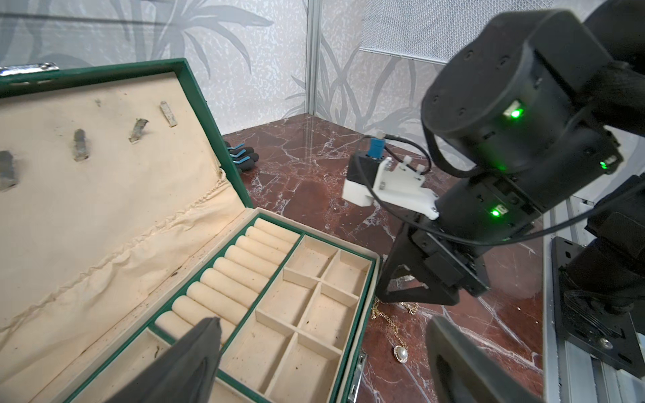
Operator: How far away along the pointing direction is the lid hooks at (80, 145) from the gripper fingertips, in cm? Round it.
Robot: 13
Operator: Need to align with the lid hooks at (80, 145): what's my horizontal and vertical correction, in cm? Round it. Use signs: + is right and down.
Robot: [-20, -4]
